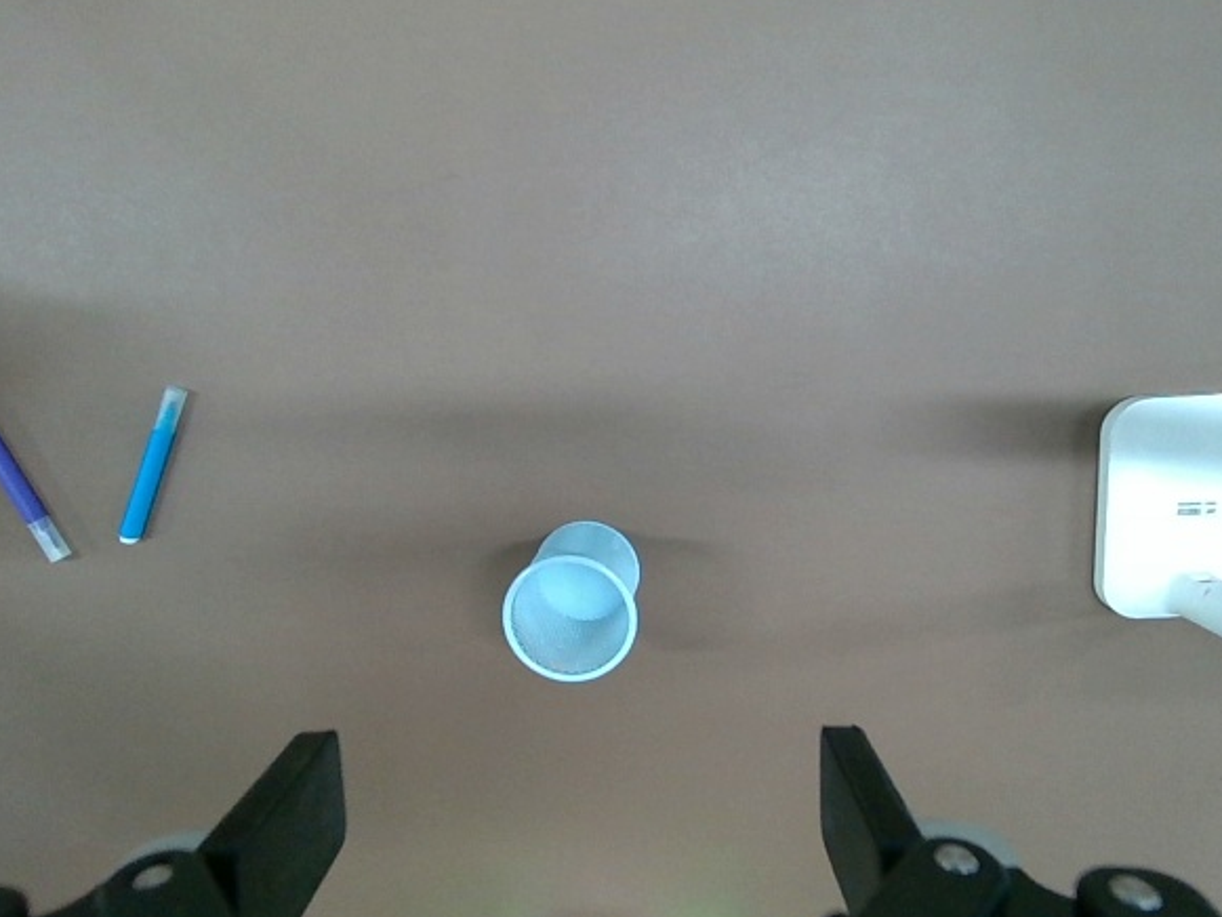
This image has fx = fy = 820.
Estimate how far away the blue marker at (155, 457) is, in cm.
65.9
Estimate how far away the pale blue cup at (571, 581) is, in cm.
60.4
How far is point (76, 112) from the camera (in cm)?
58.7
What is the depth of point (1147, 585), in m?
0.60
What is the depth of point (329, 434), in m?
0.62
